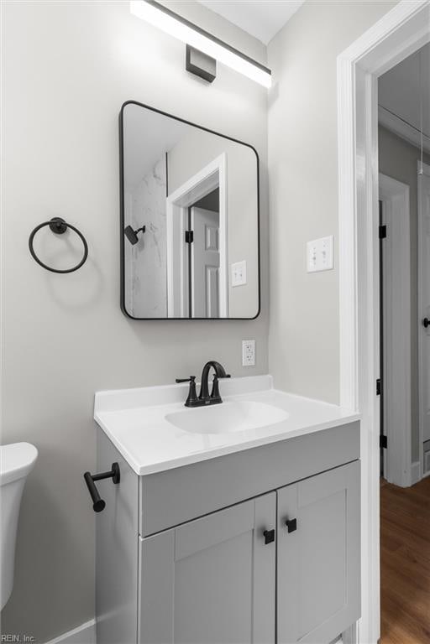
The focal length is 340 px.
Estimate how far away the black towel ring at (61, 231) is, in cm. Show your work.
Edges: (28, 245), (88, 245)
Physical size ≈ 19.7 cm
Size in pixels = 88 - 28 = 60 px
Depth = focal length × physical size / size in pixels = 340 × 19.7 / 60 = 111.6 cm
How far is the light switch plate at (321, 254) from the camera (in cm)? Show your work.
Edges: (320, 237), (320, 272)
Physical size ≈ 13.4 cm
Size in pixels = 272 - 237 = 35 px
Depth = focal length × physical size / size in pixels = 340 × 13.4 / 35 = 130.2 cm
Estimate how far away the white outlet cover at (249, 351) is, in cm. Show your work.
Edges: (248, 339), (248, 366)
Physical size ≈ 12.2 cm
Size in pixels = 366 - 339 = 27 px
Depth = focal length × physical size / size in pixels = 340 × 12.2 / 27 = 153.6 cm
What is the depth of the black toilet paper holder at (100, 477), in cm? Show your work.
Edges: (87, 471), (99, 512)
Physical size ≈ 11.4 cm
Size in pixels = √((99 - 87)² + (512 - 471)²) = 43 px
Depth = focal length × physical size / size in pixels = 340 × 11.4 / 43 = 90.1 cm
